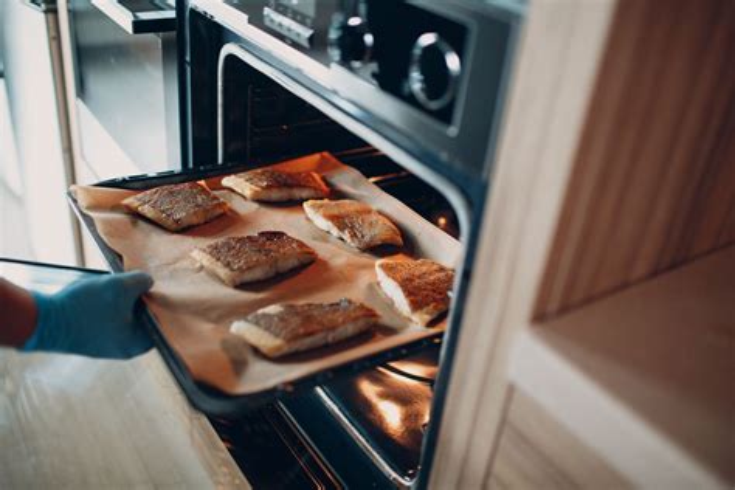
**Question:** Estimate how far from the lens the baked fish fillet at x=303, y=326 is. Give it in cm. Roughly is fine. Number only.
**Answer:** 99

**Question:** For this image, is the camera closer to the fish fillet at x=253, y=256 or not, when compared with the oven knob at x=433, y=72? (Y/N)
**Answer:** N.

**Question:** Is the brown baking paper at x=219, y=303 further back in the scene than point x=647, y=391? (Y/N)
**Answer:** Y.

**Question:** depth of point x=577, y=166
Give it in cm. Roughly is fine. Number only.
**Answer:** 77

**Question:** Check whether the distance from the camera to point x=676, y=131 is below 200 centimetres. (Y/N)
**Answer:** Y.

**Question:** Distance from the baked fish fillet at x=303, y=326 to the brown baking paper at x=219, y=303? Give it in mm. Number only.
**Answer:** 122

